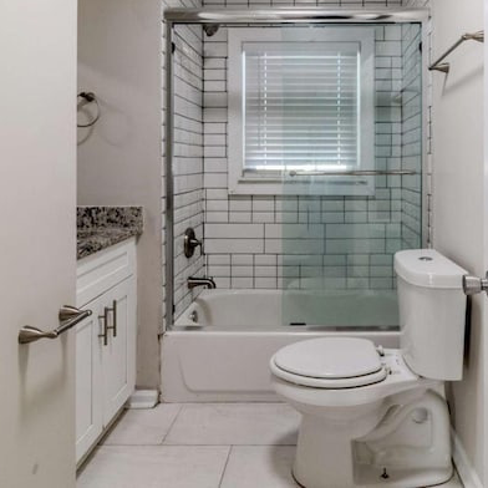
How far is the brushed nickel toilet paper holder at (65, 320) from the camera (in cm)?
95.2
